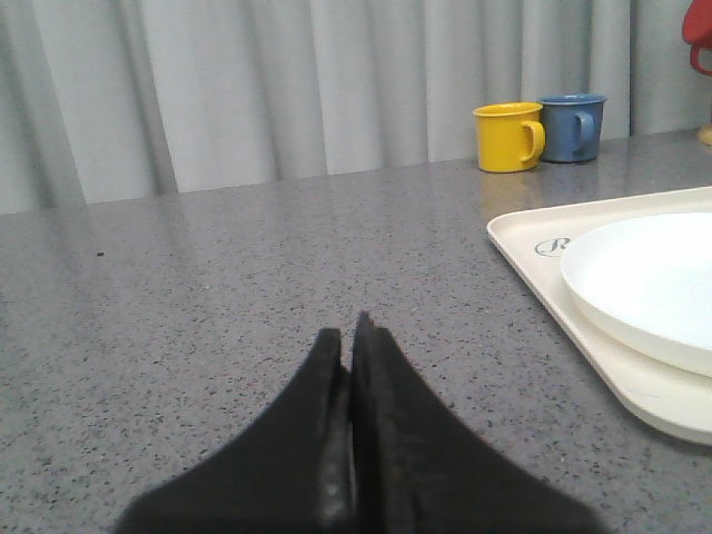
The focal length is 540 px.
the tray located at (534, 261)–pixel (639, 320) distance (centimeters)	9.9
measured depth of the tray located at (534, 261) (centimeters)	38.4
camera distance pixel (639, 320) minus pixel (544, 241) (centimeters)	-12.4
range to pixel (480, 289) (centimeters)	35.9
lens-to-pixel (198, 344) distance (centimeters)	33.7
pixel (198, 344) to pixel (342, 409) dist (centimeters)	26.3
